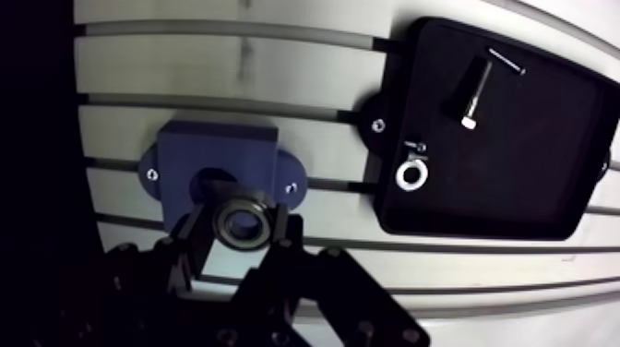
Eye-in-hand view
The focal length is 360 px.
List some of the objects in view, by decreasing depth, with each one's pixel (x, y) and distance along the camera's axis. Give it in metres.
black tray: [533, 160]; 0.237 m
metal washer: [418, 163]; 0.233 m
small metal screw: [420, 147]; 0.222 m
small metal screw: [378, 125]; 0.218 m
silver metal bolt: [469, 121]; 0.204 m

